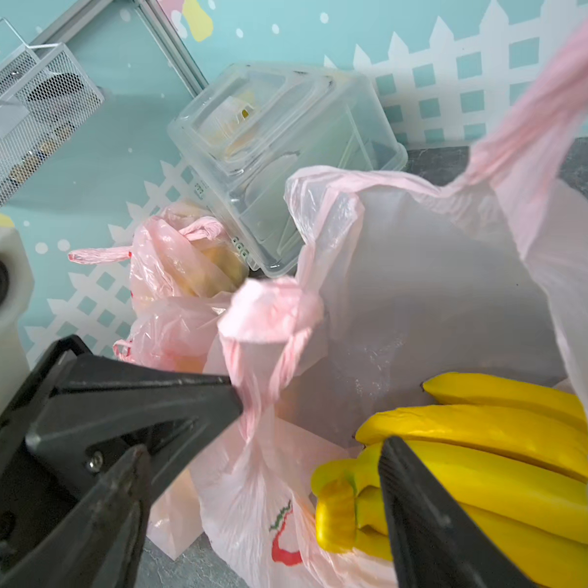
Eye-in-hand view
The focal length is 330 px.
**How deep is the yellow banana at 486,442 relative to the fingertips, in the gripper's pointing direction?
[A] 3.9 centimeters
[B] 0.9 centimeters
[C] 1.9 centimeters
[D] 8.0 centimeters**
D

**What's the horizontal offset of the yellow banana at 486,442 from the tool tip in this view?
[A] left by 13.8 centimeters
[B] right by 13.8 centimeters**
B

